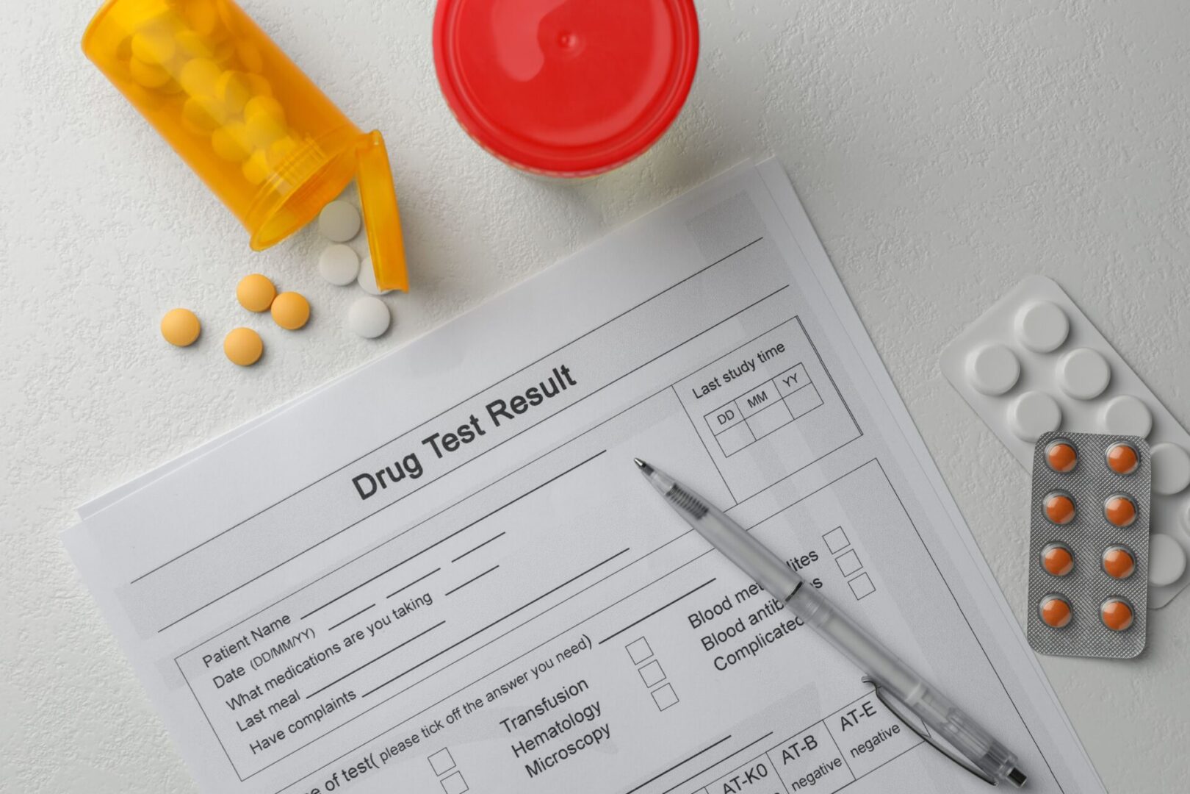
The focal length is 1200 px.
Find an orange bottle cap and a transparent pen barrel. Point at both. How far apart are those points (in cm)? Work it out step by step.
Orange bottle cap: pixel (381, 213), depth ~ 31.9 cm
Transparent pen barrel: pixel (905, 684), depth ~ 32.6 cm
Gap across the image ~ 18.9 cm
Depth gap = 32.6 - 31.9 = 0.7 cm
Total distance = sqrt(gap across the image**2 + depth gap**2) = sqrt(18.9**2 + 0.7**2) = 18.9 cm
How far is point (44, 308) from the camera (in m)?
0.331
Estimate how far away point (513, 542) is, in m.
0.328
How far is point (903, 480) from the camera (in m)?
0.331
